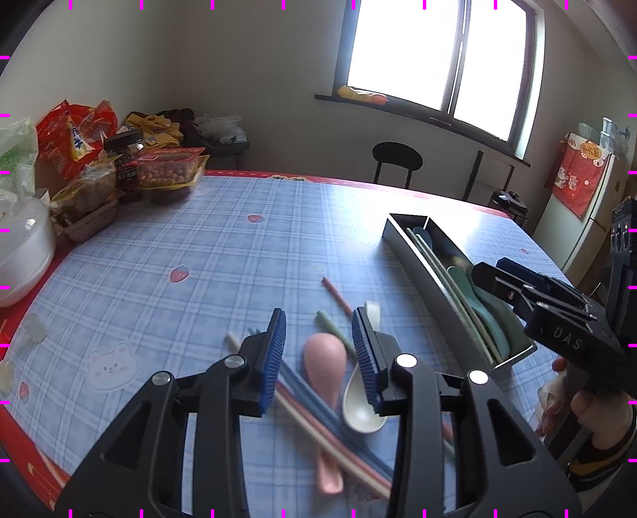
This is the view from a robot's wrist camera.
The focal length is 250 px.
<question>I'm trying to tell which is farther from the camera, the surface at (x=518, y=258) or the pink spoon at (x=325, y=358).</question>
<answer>the surface at (x=518, y=258)</answer>
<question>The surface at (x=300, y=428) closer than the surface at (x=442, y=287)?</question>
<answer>yes</answer>
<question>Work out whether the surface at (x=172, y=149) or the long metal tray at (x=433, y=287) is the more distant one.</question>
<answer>the surface at (x=172, y=149)</answer>
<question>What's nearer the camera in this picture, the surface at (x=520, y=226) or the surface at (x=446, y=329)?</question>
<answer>the surface at (x=446, y=329)</answer>
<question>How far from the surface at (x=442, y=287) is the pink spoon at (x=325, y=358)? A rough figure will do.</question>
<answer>15 cm</answer>
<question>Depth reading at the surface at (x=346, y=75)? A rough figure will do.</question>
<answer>100 cm</answer>
